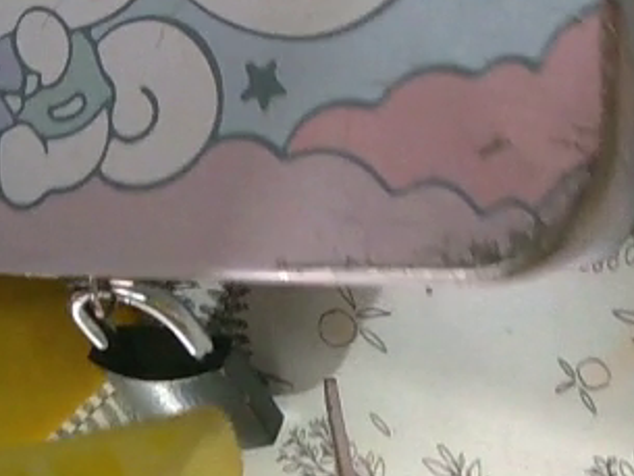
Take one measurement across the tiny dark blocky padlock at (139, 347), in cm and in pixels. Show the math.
Real size ≈ 5.1 cm
Edge pixels: (74, 292), (257, 446)
Size in the image = sqrt((257 - 74)^2 + (446 - 292)^2) = 239 px
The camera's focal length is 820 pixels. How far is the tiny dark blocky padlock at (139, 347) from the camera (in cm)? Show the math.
Depth = focal length * real size / size in the image = 820 * 5.1 / 239 = 17.5 cm
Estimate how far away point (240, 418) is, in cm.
16.8
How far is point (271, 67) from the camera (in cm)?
10.4
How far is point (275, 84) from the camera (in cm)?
10.4
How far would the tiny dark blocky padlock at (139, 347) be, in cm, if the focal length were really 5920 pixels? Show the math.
Depth = focal length * real size / size in the image = 5920 * 5.1 / 239 = 126.3 cm
